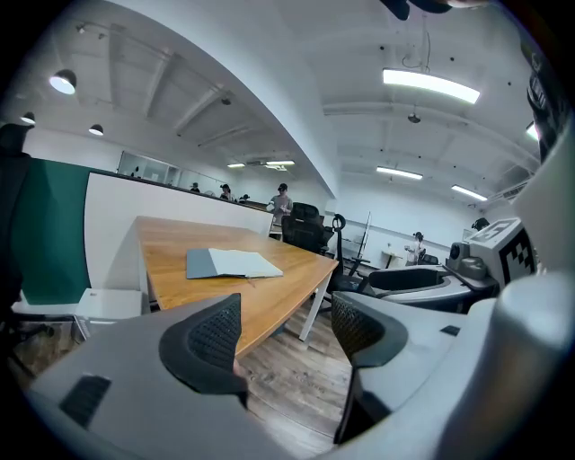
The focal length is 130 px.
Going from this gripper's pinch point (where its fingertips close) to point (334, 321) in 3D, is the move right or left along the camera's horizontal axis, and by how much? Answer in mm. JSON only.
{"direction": "right", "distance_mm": 26}

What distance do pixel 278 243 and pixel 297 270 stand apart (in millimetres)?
517

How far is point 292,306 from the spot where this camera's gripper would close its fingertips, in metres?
0.24

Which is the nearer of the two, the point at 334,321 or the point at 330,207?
the point at 334,321

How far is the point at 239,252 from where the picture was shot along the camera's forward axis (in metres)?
0.57

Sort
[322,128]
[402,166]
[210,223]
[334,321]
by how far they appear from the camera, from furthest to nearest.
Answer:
[402,166]
[322,128]
[210,223]
[334,321]

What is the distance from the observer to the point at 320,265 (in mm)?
751

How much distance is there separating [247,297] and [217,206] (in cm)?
103.2

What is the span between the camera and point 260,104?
1.24 metres

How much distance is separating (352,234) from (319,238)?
383.2 cm

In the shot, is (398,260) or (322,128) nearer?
(322,128)

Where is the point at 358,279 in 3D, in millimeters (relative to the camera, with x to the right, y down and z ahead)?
(818, 586, 1414)

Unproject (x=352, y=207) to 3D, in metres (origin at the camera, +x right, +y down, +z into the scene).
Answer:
(2.433, -0.820, 4.732)

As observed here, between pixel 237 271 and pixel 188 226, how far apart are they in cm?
64.0

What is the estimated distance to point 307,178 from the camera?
18.084ft

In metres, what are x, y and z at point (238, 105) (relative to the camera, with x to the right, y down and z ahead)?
(-1.281, -3.276, 2.749)

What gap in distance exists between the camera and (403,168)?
3361 mm

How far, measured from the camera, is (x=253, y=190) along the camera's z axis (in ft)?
20.94

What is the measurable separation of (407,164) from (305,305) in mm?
4802

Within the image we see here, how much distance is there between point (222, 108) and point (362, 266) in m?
6.74

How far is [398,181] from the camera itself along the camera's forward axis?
12.967 feet

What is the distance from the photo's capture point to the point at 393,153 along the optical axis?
9.842 ft

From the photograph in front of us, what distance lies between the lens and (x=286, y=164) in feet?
16.33

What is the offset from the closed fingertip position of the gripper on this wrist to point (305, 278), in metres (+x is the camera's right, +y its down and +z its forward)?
(0.066, 0.141, 0.400)

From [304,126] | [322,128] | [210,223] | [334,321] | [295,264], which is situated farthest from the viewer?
[322,128]

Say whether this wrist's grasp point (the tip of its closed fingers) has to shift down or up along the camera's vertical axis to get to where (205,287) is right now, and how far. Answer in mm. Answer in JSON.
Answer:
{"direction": "down", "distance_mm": 85}
